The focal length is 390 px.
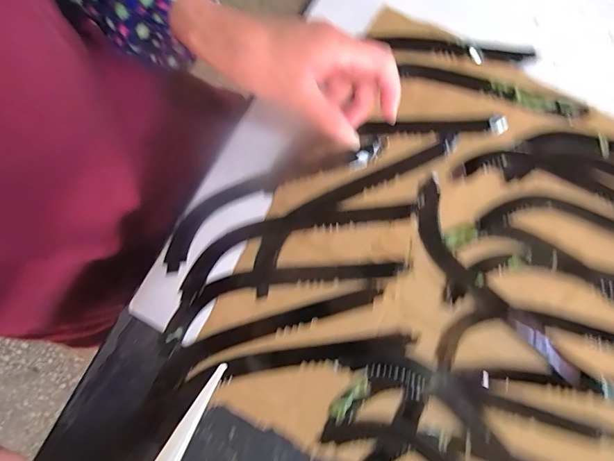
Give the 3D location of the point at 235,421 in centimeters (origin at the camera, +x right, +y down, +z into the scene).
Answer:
(-5.7, 15.1, 31.1)

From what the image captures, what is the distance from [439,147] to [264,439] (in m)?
0.283

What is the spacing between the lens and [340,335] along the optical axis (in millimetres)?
315

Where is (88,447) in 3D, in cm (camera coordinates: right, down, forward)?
(-17.0, 16.9, 30.7)

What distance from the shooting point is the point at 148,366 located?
32.3cm

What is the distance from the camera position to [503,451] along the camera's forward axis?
0.964 ft

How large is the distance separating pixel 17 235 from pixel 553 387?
396 mm

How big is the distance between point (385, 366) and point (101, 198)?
0.254 meters

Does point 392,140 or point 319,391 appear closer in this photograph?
point 319,391

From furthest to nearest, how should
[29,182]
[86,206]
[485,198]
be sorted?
[485,198], [86,206], [29,182]

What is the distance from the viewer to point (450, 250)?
0.329 metres

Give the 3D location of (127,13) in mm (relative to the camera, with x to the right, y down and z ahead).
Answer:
(-122, -148, 269)

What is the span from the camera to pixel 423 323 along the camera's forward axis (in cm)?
31.6

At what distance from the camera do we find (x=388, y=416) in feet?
0.979

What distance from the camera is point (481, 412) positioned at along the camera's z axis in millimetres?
297

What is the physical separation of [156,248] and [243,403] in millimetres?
188

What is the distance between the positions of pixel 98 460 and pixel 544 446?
339 mm

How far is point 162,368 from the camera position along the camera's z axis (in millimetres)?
322

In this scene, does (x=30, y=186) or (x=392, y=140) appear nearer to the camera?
(x=30, y=186)

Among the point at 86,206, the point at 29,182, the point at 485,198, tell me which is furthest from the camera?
the point at 485,198

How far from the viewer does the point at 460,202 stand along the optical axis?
338 millimetres

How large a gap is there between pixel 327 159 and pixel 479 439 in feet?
0.819

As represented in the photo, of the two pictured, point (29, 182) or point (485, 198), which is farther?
point (485, 198)
